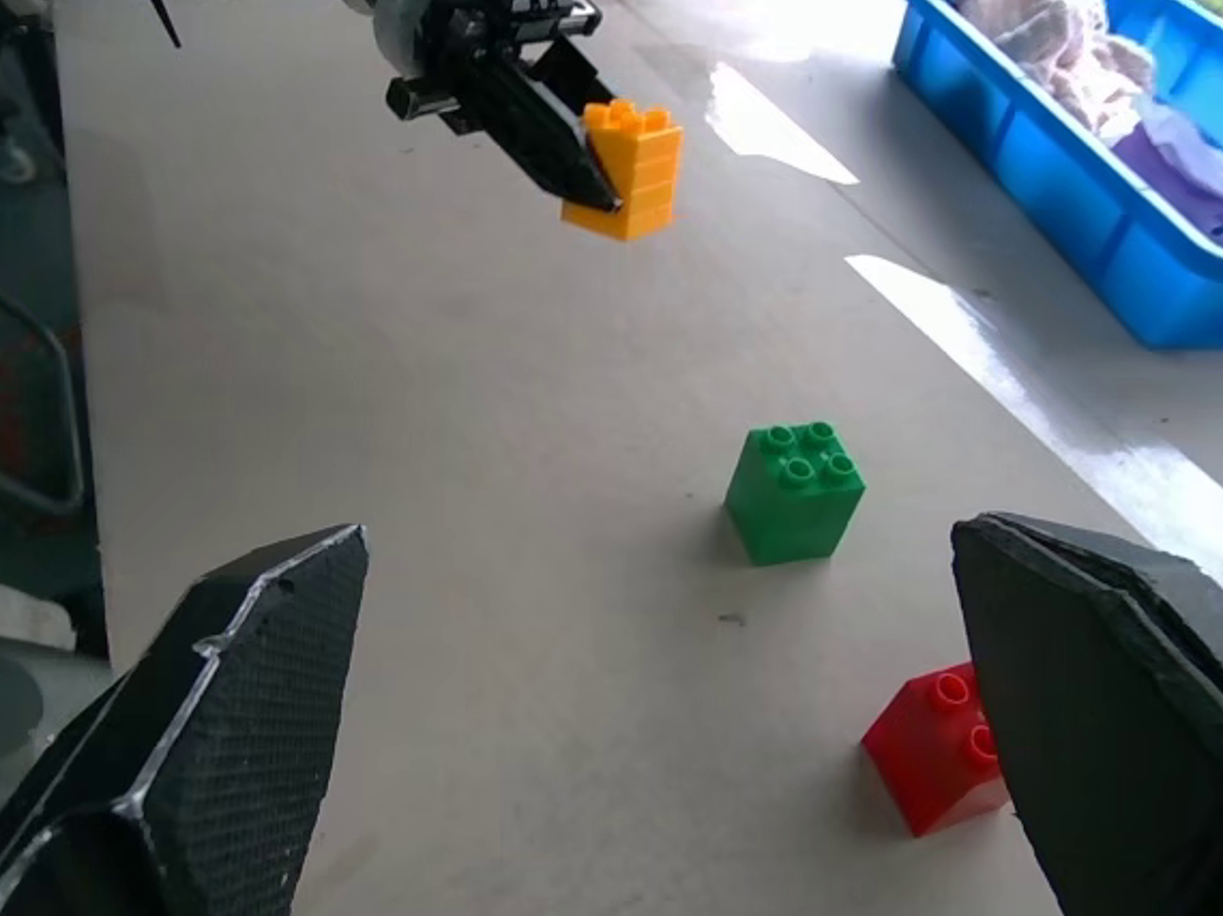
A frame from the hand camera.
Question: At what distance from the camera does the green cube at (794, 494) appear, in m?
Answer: 0.269

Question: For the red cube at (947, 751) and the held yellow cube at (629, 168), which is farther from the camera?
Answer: held yellow cube

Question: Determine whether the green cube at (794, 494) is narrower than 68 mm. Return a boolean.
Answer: true

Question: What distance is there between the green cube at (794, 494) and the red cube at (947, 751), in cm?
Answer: 8.7

